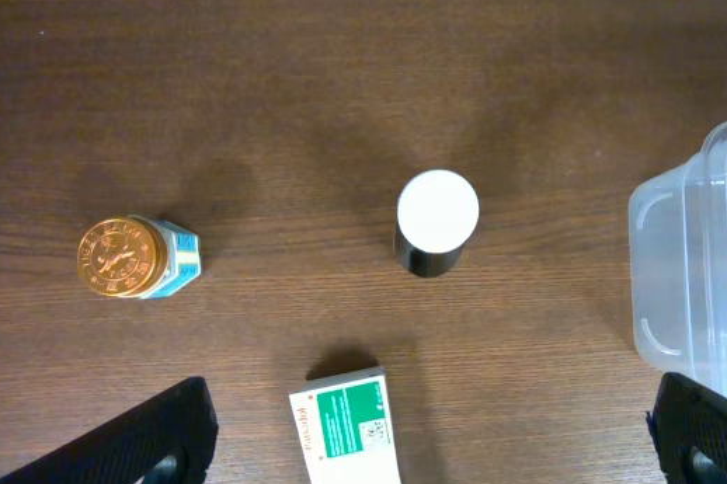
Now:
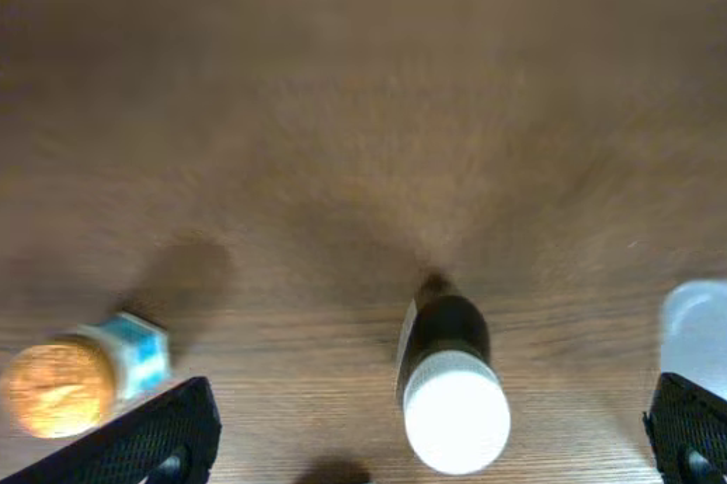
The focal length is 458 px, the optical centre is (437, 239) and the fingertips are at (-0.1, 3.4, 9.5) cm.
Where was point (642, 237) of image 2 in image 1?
[606, 146]
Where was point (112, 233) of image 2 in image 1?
[153, 156]
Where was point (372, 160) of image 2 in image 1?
[371, 89]
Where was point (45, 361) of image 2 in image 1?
[105, 232]
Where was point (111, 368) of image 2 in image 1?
[158, 243]
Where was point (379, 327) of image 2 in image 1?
[381, 229]
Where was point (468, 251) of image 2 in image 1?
[456, 162]
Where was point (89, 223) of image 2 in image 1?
[136, 150]
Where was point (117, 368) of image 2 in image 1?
[163, 246]
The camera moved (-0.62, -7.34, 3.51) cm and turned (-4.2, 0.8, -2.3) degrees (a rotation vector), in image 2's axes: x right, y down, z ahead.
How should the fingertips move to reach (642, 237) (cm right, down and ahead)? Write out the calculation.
In image 1: (606, 146)
Lens distortion: small
Without the rotation = (606, 146) rotated by (4.2, -0.8, 2.3) degrees = (606, 118)
Shift in y = 118 − 237 = -119 px
Pixels from centre = 118 − 239 = -121 px
Depth = (focal length × move down − pixels from centre × move ahead) / shift = (458 × (-7.34) − (-121) × 3.51) / (-119) = (-3361.72 − (-424.71)) / (-119) = -2937.01 / (-119) = 24.7 cm
Right of the camera = (x − centre x) × depth / focal length = (642 − 437) × 24.7 / 458 = 11.1 cm
Down from the camera = (y − centre y) × depth / focal length = (237 − 239) × 24.7 / 458 = -0.1 cm
Offset = (right, down, depth) − fingertips = (11.1, -0.1, 24.7) − (-0.1, 3.4, 9.5) = (11.2, -3.5, 15.2) cm
Between the fingers? no
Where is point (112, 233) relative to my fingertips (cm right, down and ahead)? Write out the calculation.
In image 1: (153, 156)
Lens distortion: small
Without the rotation = (153, 156) rotated by (4.2, -0.8, 2.3) degrees = (143, 108)
Shift in y = 108 − 233 = -125 px
Pixels from centre = 108 − 239 = -131 px
Depth = (focal length × move down − pixels from centre × move ahead) / shift = (458 × (-7.34) − (-131) × 3.51) / (-125) = (-3361.72 − (-459.81)) / (-125) = -2901.91 / (-125) = 23.2 cm
Right of the camera ≈ -16.7 cm
Down from the camera ≈ -0.3 cm
Offset = (right, down, depth) − fingertips = (-16.7, -0.3, 23.2) − (-0.1, 3.4, 9.5) = (-16.6, -3.7, 13.7) cm
Between the fingers? no
